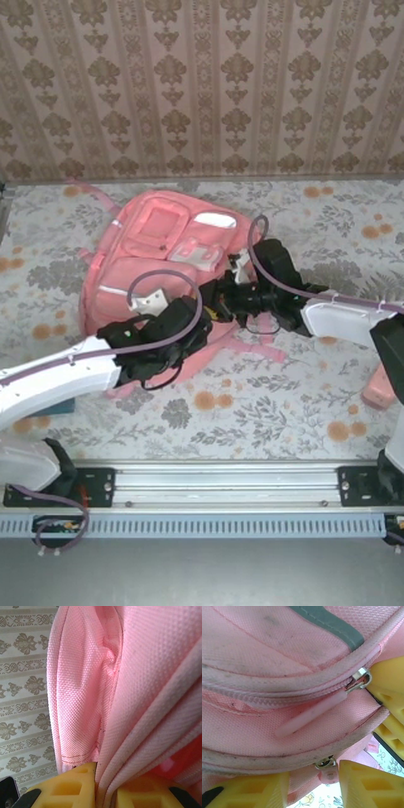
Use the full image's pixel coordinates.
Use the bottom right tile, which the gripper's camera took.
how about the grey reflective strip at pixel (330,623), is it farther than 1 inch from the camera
yep
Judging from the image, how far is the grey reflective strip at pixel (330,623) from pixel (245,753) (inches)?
2.6 inches
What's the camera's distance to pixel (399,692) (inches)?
2.6 inches
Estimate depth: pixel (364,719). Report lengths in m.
0.077 metres
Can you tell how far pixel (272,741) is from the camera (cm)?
6.9 centimetres
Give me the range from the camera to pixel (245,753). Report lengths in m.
0.065 metres
